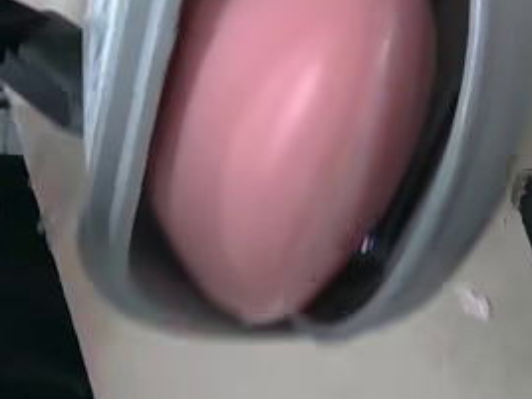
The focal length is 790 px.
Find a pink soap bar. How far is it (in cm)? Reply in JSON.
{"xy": [290, 112], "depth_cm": 7.0}
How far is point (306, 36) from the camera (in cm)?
7.0
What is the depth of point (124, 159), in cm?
8.3
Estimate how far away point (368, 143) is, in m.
0.07
